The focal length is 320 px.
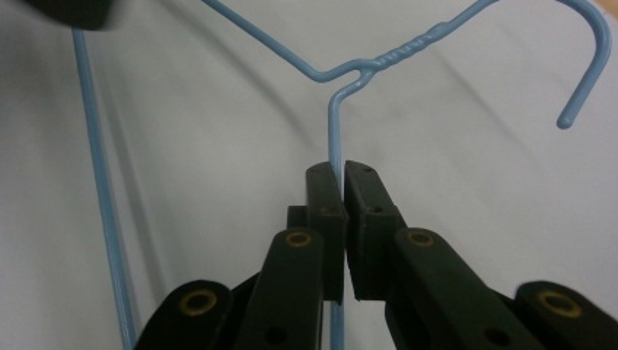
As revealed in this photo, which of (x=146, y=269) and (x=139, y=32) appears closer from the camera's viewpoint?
(x=146, y=269)

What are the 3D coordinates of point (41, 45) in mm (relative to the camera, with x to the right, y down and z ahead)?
(-139, -67, 164)

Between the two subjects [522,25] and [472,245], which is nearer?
[472,245]

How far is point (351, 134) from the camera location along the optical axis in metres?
0.154

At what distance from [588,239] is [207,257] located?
0.167 m

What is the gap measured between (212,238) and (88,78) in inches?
4.19

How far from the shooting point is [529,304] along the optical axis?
5.2cm

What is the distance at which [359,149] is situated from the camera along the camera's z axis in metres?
0.152

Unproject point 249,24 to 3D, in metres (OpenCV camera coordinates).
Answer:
(-0.033, -0.084, 0.176)

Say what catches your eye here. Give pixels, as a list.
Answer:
- hanger [379, 61]

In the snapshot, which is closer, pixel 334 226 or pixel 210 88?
pixel 334 226

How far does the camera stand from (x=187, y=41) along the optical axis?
0.558 ft

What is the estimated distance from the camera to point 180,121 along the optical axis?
15.3 cm

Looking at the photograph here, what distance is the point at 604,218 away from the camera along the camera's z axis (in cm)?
14.5

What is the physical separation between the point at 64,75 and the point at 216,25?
0.081 meters

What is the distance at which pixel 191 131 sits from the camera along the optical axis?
0.497 feet

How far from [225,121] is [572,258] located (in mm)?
169

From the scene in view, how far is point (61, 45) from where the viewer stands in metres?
0.165
